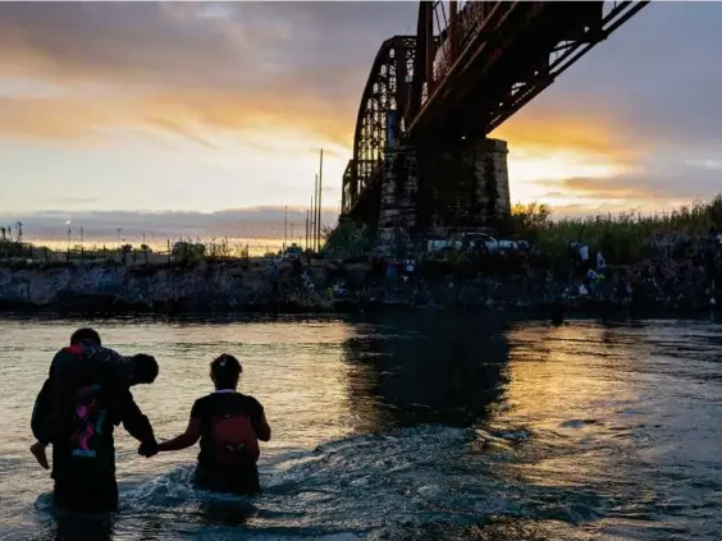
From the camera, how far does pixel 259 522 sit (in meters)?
7.21

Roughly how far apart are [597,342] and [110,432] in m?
17.9

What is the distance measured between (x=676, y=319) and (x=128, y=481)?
84.5ft

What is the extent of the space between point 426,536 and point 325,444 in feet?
11.2

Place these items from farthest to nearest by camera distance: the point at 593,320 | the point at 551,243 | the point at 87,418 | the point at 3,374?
the point at 551,243, the point at 593,320, the point at 3,374, the point at 87,418

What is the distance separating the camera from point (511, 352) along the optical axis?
1997 cm

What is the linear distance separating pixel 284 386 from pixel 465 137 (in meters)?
28.5

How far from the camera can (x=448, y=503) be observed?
7.80m

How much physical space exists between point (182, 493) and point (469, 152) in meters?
34.7

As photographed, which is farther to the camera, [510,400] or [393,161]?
[393,161]

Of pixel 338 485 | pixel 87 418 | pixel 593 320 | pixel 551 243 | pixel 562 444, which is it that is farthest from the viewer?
pixel 551 243

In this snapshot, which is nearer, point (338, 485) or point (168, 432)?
point (338, 485)

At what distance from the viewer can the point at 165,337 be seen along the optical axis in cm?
2357

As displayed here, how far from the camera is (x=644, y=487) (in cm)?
838

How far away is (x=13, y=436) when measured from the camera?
34.3ft

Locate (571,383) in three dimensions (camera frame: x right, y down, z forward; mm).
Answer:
(3546, 1899, 15155)

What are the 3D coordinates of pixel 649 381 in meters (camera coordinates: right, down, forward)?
(4.93, 1.91, 15.43)

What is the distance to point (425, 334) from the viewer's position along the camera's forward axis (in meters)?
24.5

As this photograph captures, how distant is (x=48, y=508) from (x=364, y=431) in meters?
4.43

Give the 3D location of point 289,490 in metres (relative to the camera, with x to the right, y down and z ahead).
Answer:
(-0.66, 2.05, 8.27)

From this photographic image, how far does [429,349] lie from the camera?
20.6 m

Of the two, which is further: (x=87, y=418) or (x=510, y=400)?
(x=510, y=400)

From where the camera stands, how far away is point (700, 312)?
33581mm
